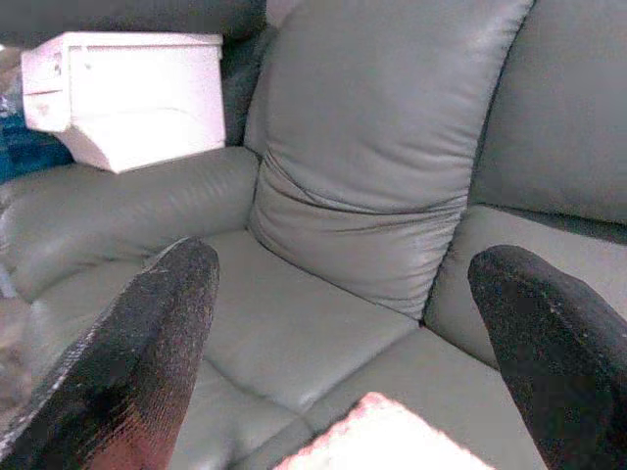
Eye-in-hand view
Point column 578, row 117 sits 53.9 cm from the camera.
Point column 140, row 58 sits 91.6 cm from the camera.
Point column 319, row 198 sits 82.3 cm from the camera.
